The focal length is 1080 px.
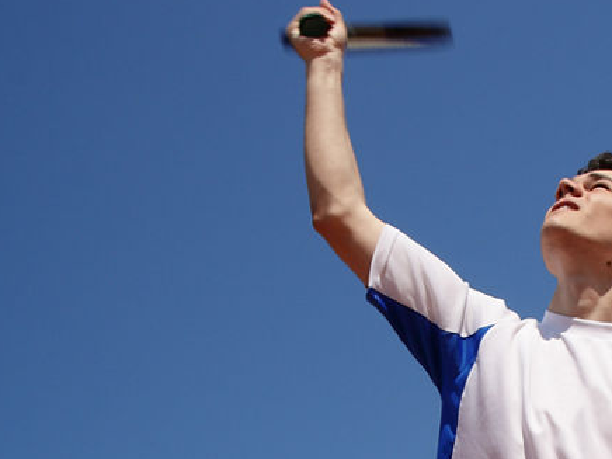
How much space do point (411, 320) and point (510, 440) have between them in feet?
1.35

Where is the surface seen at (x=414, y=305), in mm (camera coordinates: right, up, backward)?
(206, -146, -2076)

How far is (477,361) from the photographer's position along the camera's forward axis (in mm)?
1941

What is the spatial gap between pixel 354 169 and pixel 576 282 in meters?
0.50

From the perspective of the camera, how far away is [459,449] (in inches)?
71.6

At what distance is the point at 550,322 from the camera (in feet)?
6.82

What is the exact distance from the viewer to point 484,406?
182 centimetres

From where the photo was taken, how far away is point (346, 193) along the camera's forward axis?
2.09m

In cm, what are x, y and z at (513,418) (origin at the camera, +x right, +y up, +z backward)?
(34, -32, -176)

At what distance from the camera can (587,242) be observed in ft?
7.01

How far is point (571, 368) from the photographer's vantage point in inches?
74.2

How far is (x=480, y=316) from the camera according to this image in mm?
2074

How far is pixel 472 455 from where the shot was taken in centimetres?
178

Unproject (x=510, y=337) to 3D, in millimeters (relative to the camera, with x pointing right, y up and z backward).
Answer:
(372, -200, -1963)

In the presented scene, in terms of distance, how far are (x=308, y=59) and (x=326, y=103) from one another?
0.50 ft
